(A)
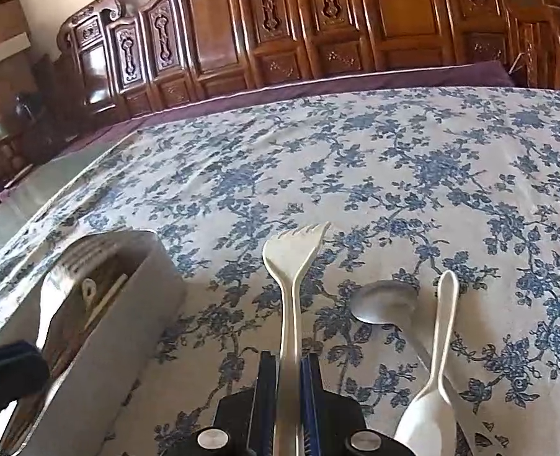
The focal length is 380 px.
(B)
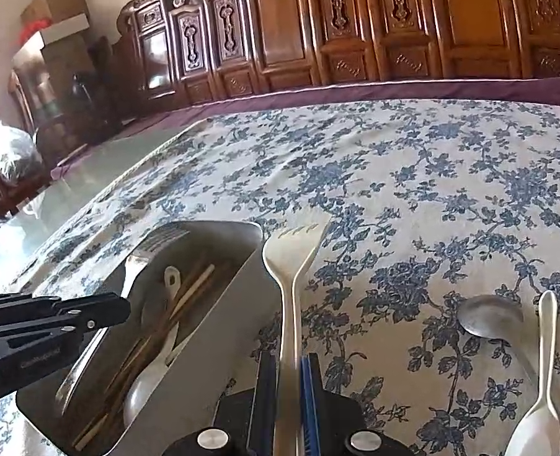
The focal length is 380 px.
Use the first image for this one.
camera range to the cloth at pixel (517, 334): 18.9 cm
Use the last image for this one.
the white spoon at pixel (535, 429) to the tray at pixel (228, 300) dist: 19.3 cm
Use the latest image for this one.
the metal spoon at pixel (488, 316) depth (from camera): 22.0 cm
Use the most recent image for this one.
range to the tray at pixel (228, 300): 23.4 cm
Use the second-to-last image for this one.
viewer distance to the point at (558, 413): 14.1 cm
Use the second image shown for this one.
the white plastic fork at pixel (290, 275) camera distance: 16.0 cm
